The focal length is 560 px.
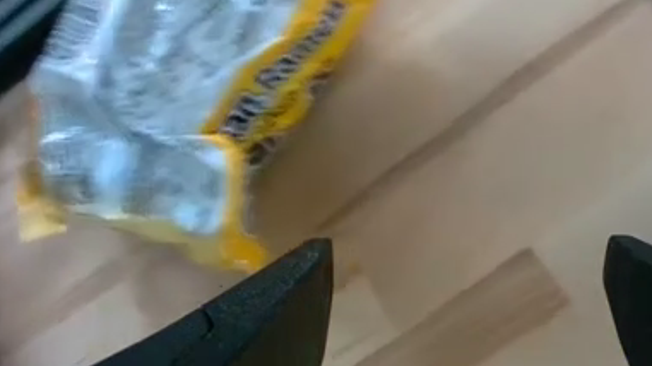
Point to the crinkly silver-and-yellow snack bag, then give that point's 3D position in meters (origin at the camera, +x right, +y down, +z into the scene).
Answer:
[192,106], at (-0.037, -0.022, 0.167)

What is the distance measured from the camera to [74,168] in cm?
18.6

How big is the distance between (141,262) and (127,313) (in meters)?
0.020

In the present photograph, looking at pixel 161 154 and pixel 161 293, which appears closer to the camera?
pixel 161 154

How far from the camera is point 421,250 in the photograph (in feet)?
0.608

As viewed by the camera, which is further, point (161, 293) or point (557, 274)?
point (161, 293)

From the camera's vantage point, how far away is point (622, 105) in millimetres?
166

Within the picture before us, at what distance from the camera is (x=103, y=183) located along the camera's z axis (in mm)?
182

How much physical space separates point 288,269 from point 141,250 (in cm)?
15.0

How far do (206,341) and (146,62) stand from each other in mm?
123

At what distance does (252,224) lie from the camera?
0.692ft

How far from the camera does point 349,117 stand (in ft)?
0.663

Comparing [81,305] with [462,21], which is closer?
[462,21]

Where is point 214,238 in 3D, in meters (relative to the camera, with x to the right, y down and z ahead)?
(-0.030, 0.015, 0.162)

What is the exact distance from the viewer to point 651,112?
0.533 feet

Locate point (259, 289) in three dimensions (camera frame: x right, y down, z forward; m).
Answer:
(-0.009, 0.016, 0.085)

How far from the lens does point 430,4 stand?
0.196m

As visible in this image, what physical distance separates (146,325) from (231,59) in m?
0.113
